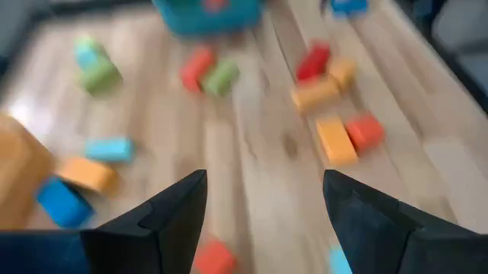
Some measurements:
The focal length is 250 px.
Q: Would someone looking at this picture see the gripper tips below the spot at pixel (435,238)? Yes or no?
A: no
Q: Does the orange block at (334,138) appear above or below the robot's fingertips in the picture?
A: above
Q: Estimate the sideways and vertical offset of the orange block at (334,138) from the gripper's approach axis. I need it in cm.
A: right by 9.7 cm, down by 4.5 cm
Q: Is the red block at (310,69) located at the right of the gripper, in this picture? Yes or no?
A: yes
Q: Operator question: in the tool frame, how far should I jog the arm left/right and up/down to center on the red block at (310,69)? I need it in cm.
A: right by 8.0 cm, up by 2.9 cm
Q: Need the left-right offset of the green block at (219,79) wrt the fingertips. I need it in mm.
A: left by 51 mm
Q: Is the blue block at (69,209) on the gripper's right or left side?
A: left
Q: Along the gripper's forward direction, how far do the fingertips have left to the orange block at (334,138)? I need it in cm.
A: 18.6 cm
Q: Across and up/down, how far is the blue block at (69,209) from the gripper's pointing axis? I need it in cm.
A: left by 20.5 cm, down by 11.0 cm
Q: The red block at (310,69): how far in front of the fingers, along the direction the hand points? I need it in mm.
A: 261 mm
